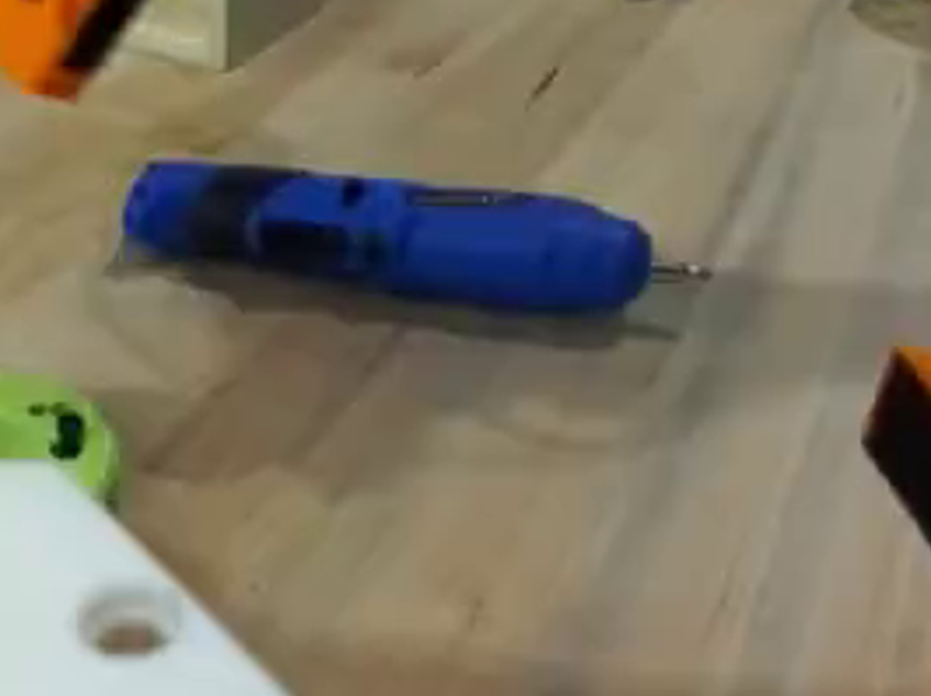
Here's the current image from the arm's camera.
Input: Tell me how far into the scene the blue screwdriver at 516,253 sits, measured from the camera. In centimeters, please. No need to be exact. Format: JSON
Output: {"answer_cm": 48}
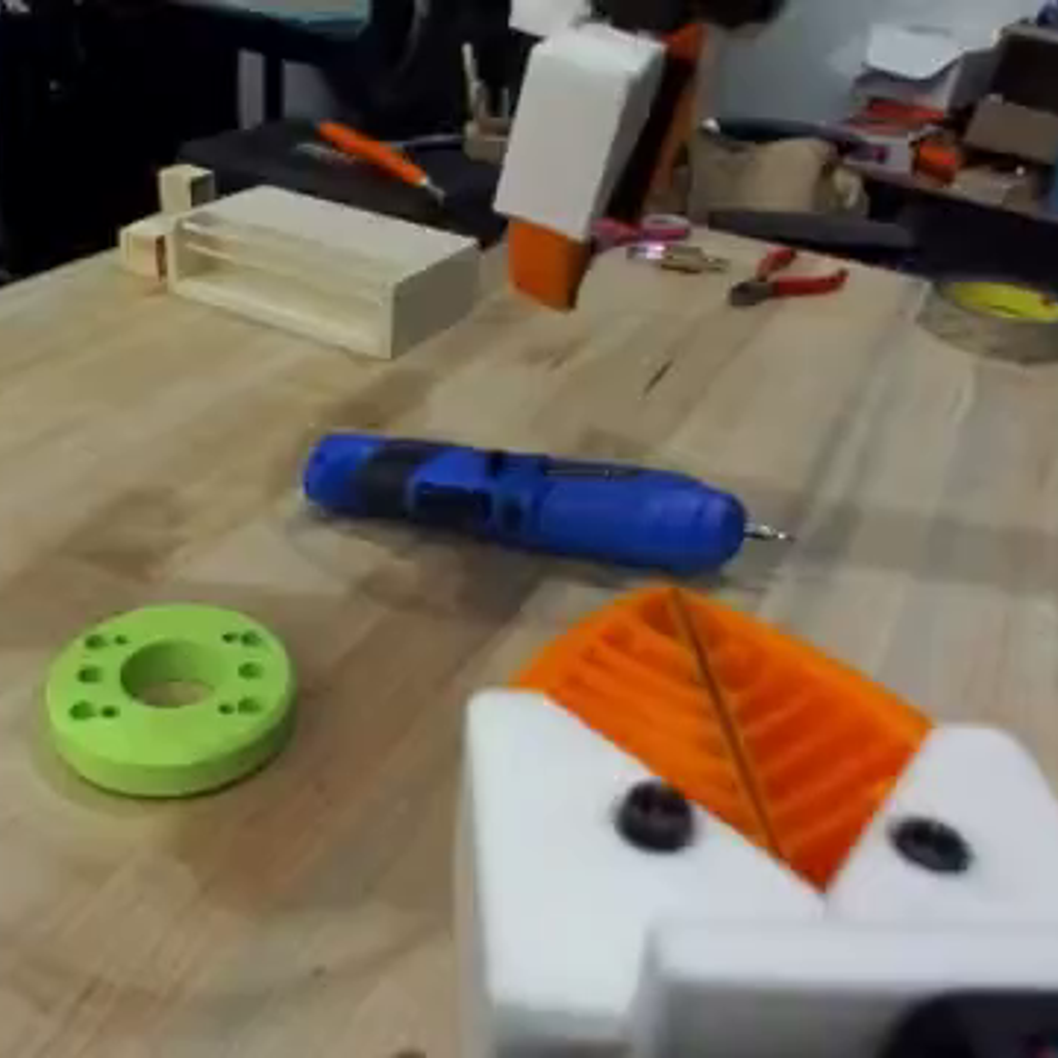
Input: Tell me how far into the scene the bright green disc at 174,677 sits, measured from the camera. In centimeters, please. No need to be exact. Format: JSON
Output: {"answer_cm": 41}
